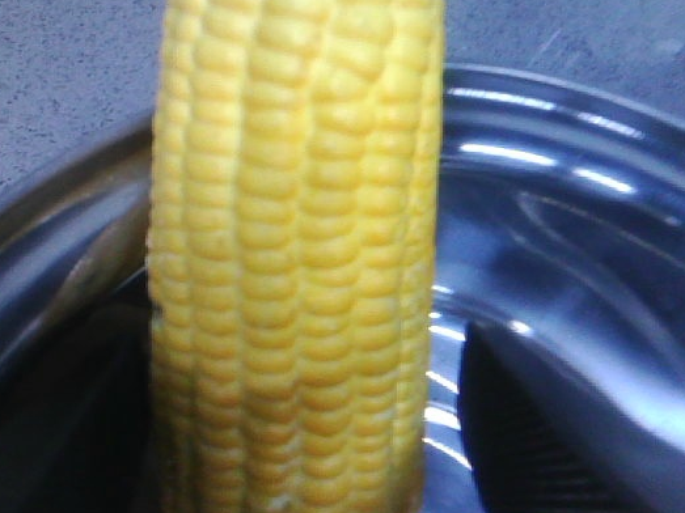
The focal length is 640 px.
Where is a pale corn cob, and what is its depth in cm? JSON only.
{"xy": [296, 124], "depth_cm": 8.4}
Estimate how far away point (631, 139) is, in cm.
15.2
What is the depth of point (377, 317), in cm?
9.5
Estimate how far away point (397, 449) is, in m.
0.100
